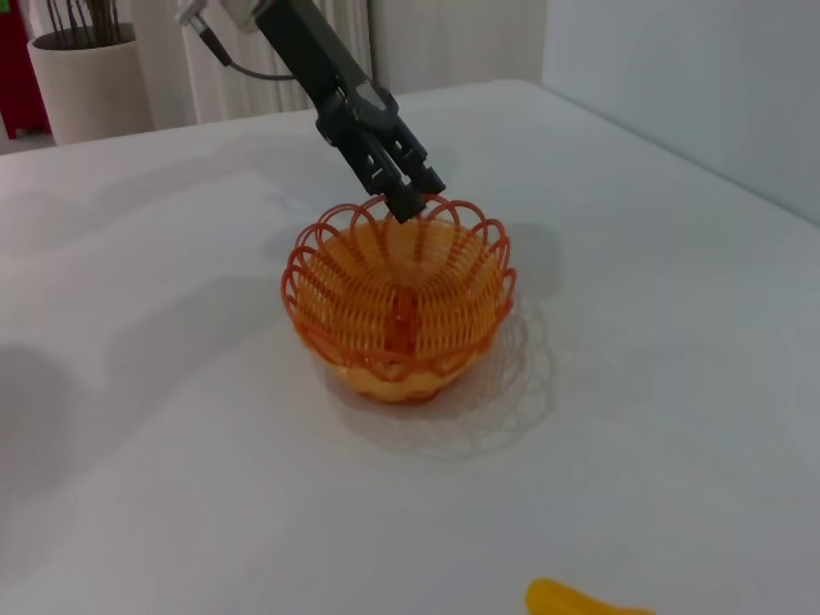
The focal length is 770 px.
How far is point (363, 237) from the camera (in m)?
0.464
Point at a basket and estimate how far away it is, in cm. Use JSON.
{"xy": [405, 323], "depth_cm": 42.5}
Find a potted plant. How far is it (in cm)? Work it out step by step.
Location: (86, 63)
Opposite edges: (37, 78), (137, 57)
Size in the image = √((137 - 37)² + (78 - 57)²) = 102 px
Physical size ≈ 21.0 cm
Distance from the camera = focal length · physical size / size in the image = 770 · 21.0 / 102 = 158.5 cm
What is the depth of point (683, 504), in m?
0.326
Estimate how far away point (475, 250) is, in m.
0.450
